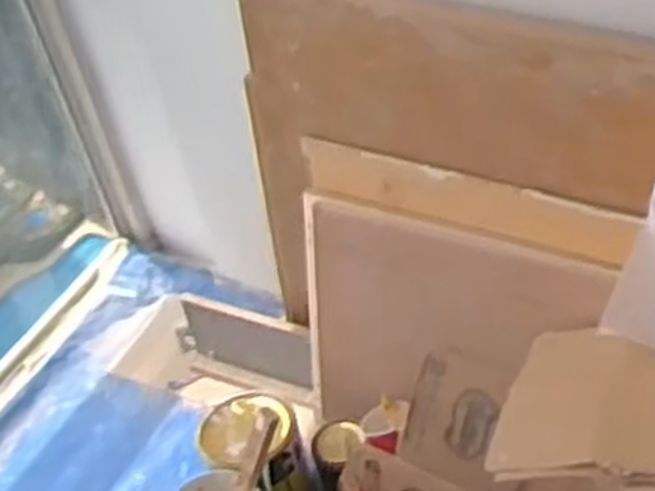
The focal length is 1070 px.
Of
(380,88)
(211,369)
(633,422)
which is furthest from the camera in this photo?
(211,369)

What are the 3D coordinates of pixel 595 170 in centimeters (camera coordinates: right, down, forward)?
(38.4, -10.8, 151.4)

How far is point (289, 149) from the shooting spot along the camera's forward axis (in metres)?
1.803

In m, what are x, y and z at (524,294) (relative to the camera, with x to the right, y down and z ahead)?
(0.313, 0.077, 1.683)

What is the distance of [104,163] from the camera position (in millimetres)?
2268

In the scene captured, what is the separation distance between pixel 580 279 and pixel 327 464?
1.809 ft

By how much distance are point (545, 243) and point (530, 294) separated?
96mm

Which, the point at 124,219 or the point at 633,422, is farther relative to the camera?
the point at 124,219

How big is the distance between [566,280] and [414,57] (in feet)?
1.425

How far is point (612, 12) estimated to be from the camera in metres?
1.344

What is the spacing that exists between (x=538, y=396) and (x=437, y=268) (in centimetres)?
30.8

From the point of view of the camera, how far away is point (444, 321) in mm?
1735

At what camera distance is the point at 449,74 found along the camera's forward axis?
4.902ft

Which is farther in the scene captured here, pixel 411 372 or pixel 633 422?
pixel 411 372

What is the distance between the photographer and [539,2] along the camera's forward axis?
1.376m

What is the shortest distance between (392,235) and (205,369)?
613 mm

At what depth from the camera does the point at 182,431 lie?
6.570 feet

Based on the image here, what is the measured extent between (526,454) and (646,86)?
0.516m

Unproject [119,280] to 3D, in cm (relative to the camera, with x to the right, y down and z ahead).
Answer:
(-42.1, 7.4, 227.4)

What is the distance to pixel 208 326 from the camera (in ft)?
7.023

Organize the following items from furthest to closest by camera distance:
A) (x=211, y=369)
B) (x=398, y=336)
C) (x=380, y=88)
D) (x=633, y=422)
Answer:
(x=211, y=369)
(x=398, y=336)
(x=380, y=88)
(x=633, y=422)

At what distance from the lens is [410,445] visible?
69.40 inches

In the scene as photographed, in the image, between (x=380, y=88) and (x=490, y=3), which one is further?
(x=380, y=88)
